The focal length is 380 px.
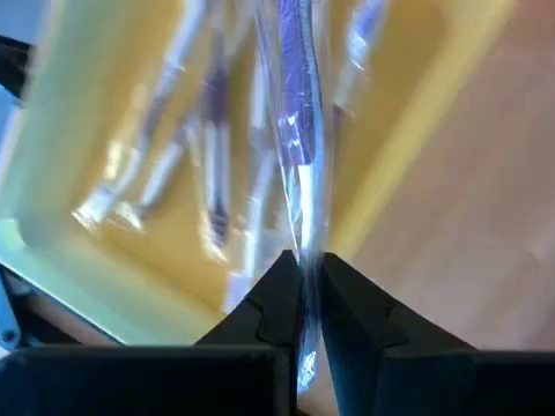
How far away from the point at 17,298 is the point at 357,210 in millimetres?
256

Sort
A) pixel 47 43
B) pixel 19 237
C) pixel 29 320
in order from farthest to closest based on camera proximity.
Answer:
pixel 29 320, pixel 19 237, pixel 47 43

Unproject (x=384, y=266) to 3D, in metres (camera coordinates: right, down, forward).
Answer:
(0.068, 0.037, 0.237)

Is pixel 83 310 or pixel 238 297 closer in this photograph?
pixel 83 310

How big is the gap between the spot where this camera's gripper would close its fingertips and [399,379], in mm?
59

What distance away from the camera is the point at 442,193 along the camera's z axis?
0.224 metres

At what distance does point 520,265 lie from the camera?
0.221 m

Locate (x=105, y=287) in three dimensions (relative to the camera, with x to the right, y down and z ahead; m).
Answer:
(-0.106, 0.049, 0.228)

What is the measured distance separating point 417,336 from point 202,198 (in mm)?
195

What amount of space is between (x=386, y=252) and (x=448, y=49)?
4.84 inches

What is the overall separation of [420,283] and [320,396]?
0.106m

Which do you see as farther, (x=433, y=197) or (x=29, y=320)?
(x=29, y=320)

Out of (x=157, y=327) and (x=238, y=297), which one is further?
(x=238, y=297)

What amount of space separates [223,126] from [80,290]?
0.427 ft

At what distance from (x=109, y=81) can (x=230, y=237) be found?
0.125 m

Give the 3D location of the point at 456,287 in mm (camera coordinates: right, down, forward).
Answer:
(110, 49, 230)

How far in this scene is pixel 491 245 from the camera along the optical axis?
223 mm

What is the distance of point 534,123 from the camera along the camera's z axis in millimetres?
208

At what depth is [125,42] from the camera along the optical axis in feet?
0.759

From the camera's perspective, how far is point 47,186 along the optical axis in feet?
0.784

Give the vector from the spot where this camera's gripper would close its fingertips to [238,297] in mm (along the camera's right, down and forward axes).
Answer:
(-35, 38, 133)

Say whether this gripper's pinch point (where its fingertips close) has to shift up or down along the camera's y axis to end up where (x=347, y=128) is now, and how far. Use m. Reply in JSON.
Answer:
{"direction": "up", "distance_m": 0.068}

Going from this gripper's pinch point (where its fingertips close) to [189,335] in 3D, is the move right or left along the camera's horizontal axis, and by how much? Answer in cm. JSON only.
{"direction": "left", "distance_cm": 6.3}

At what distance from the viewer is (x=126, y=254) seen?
254mm

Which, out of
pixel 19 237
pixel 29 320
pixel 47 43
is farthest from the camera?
pixel 29 320

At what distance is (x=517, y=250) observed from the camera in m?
0.220

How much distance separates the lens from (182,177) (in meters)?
0.243
